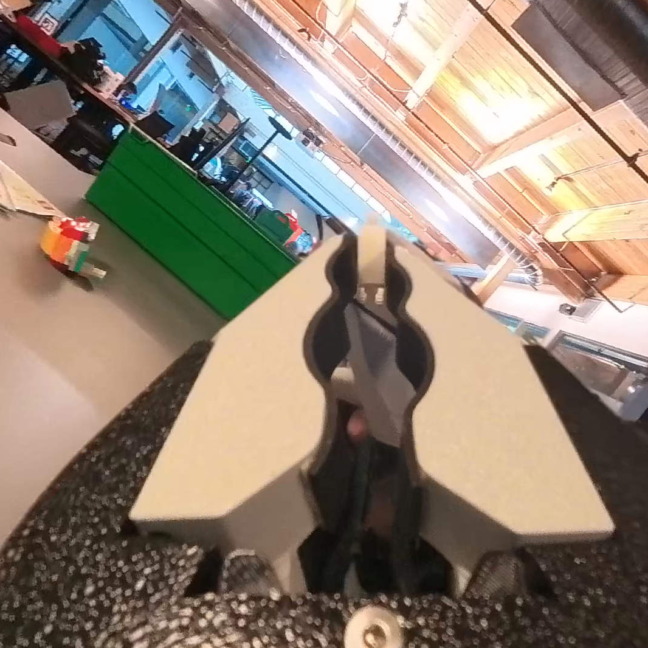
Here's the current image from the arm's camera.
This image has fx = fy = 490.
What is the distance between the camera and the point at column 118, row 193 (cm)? 58.2 cm
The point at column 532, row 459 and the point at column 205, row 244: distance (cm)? 53.8 cm
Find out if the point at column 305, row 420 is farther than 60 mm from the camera yes
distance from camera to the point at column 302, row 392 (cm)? 8.5 cm
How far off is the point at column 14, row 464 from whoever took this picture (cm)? 18.2 cm
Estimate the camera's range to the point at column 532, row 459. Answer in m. 0.071 m
